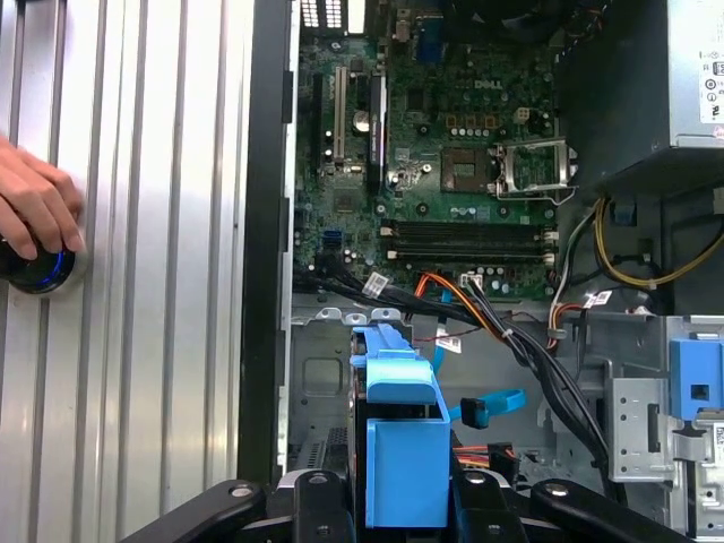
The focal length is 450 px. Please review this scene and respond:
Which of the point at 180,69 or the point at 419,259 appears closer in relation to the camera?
the point at 419,259

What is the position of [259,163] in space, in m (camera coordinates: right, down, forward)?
(-0.057, -0.064, 0.255)

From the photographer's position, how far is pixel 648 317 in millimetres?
280

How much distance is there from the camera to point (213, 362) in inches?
16.61

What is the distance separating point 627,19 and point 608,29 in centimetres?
2.6

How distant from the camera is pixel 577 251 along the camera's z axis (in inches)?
16.62

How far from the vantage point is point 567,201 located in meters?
0.427

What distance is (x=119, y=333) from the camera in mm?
421

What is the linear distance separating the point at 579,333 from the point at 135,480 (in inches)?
16.23

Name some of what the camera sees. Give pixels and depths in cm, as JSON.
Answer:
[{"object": "round black button", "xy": [41, 268], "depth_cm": 38.6}, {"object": "table", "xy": [146, 283], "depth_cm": 42.5}]

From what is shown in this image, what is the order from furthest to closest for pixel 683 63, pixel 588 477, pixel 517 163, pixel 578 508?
pixel 517 163 → pixel 588 477 → pixel 683 63 → pixel 578 508

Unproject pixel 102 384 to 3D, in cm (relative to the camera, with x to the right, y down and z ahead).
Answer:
(-24.1, 10.1, 41.8)

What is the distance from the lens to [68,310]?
421 millimetres

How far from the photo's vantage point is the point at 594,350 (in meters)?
0.348

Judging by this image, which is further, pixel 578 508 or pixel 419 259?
pixel 419 259

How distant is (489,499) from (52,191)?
1.404 feet

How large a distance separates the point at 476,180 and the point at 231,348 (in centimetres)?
27.8

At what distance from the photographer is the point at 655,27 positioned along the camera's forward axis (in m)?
0.293
